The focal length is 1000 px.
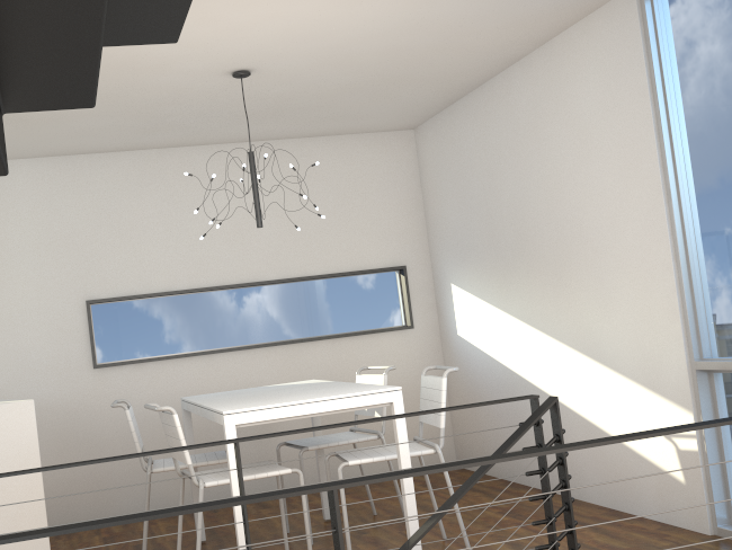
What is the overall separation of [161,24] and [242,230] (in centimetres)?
361

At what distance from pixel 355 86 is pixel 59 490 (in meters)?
2.88

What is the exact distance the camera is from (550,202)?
492 cm

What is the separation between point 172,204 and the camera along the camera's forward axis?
19.9 feet

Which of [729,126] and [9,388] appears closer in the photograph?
[729,126]

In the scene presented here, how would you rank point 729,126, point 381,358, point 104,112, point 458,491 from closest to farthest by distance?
point 458,491, point 729,126, point 104,112, point 381,358

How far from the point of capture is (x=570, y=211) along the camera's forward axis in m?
4.75

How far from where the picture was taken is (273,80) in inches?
189

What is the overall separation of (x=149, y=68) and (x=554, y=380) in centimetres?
249

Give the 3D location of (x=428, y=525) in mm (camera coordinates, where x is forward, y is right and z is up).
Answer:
(2812, 175, -704)

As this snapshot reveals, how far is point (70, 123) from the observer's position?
5097 mm

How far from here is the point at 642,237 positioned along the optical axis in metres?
4.21

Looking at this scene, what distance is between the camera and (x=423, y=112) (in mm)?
6033

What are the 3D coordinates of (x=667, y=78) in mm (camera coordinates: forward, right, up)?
(4054, 1193, 780)

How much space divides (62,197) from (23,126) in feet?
2.90

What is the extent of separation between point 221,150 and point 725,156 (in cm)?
329

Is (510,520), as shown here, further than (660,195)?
Yes

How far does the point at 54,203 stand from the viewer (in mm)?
5844

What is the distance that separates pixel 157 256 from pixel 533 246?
2.28 meters

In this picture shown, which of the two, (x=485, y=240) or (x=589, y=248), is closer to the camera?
(x=589, y=248)

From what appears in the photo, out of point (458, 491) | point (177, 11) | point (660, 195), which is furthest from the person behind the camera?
point (660, 195)

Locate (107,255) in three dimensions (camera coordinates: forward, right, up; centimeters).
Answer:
(591, -155, 12)

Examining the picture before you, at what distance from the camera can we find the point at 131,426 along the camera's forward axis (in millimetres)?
4465
